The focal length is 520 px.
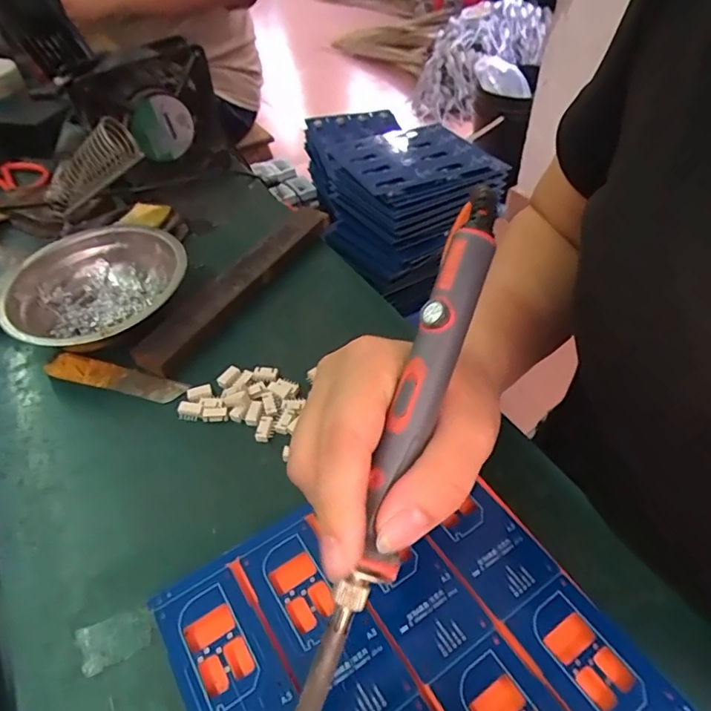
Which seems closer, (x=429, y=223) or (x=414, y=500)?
(x=414, y=500)

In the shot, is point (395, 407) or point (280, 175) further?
point (280, 175)

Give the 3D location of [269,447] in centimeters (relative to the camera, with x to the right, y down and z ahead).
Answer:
(-5.2, 5.5, 31.2)

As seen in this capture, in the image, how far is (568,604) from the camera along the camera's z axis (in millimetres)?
223

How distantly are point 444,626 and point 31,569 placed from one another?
210 mm

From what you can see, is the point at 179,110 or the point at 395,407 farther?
the point at 179,110

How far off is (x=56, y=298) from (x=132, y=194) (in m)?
0.15

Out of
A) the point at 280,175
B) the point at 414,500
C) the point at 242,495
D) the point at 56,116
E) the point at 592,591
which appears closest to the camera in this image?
the point at 414,500

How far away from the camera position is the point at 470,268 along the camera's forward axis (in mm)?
197

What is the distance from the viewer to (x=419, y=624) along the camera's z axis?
8.66 inches

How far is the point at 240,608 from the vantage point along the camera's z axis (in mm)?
227

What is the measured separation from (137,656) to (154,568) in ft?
0.13

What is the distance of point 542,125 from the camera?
1542 mm

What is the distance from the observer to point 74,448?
1.045ft

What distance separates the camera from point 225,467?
0.994 ft

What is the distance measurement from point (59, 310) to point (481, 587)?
0.36 metres

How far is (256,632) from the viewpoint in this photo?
0.720 feet

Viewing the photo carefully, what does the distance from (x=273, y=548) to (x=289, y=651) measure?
0.149 ft

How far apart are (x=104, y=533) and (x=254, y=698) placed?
0.414 ft

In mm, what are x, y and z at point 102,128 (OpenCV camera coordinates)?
(-193, -174, 396)

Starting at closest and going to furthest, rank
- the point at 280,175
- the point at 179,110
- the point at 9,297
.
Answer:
the point at 9,297 → the point at 179,110 → the point at 280,175

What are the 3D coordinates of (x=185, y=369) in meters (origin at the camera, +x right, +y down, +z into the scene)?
(-0.115, 0.010, 0.350)

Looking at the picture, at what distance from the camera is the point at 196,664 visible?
21.2 cm
